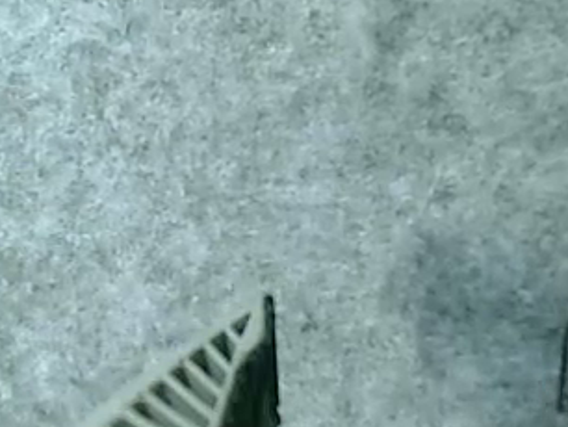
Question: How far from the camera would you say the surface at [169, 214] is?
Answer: About 17.0 cm

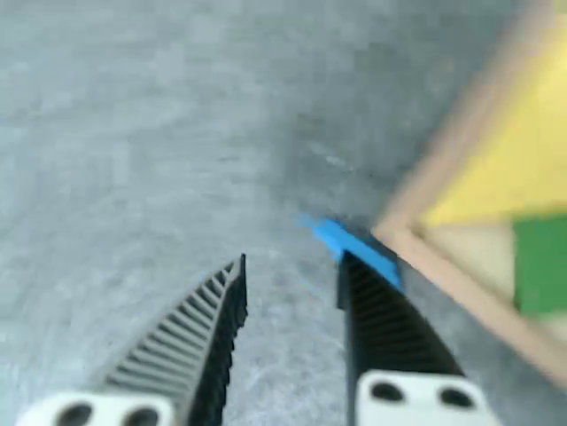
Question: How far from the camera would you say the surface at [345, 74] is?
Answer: About 14.5 cm

